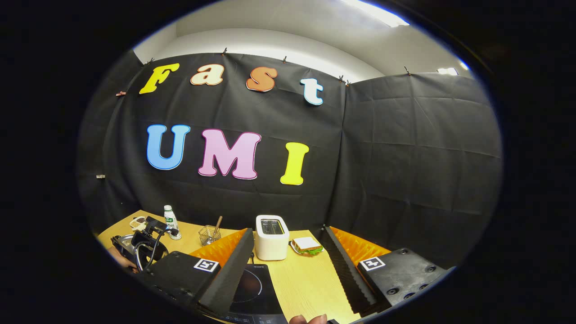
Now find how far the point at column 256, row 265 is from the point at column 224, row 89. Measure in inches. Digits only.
46.0
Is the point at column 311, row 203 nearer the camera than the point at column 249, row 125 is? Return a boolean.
false
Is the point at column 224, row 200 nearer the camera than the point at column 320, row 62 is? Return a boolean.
true
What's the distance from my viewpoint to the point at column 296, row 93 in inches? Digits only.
40.2
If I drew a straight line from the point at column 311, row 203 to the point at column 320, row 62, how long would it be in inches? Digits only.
65.9
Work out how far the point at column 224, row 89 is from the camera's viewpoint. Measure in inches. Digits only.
32.8
